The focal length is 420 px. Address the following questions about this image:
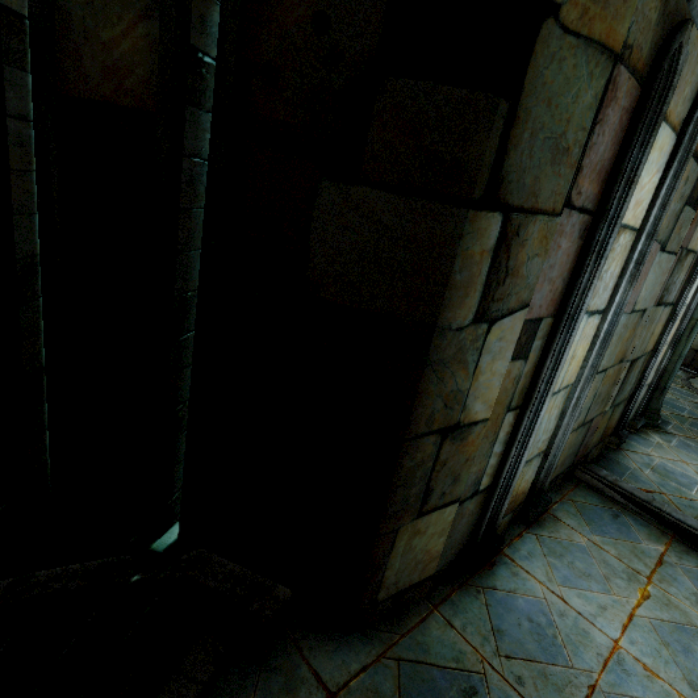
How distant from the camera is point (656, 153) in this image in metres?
2.64

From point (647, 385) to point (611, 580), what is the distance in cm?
370

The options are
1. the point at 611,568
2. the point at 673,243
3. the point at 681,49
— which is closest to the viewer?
the point at 681,49

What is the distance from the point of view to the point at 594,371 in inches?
141

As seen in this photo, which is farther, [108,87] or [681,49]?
[681,49]

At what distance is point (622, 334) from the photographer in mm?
3902

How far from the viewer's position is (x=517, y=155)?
5.79ft

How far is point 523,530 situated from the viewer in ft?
12.7

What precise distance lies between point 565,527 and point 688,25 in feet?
12.9

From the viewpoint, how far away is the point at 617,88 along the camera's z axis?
196cm

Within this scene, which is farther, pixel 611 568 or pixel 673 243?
pixel 673 243

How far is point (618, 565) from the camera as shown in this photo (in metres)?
3.67

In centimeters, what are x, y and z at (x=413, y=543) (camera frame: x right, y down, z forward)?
(41, 121, 263)

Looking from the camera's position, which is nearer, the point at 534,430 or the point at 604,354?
the point at 534,430

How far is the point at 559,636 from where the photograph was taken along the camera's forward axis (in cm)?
292

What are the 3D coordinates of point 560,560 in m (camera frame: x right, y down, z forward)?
(1.84, 1.83, 3.60)

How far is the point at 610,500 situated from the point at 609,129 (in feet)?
13.4

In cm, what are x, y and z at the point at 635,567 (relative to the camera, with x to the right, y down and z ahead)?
(257, 195, 370)

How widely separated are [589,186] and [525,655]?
2934 millimetres

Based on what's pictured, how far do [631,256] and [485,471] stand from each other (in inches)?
75.6

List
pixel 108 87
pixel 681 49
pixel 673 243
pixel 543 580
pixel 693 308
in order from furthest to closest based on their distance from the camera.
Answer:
pixel 693 308, pixel 673 243, pixel 543 580, pixel 681 49, pixel 108 87

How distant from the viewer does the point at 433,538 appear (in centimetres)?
274

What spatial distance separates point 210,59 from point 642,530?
17.5 feet
